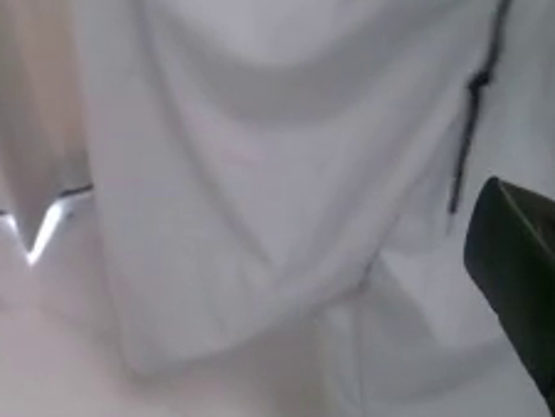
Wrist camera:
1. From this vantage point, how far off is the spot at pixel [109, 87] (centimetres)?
About 55.6 cm.
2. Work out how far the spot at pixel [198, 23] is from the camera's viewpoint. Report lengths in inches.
About 18.7 in.
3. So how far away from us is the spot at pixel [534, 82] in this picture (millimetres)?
About 405 mm.
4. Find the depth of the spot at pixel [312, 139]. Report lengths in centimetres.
About 50.4 cm.
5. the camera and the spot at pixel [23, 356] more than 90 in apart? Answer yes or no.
No.
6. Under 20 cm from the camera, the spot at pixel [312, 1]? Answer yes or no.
No.
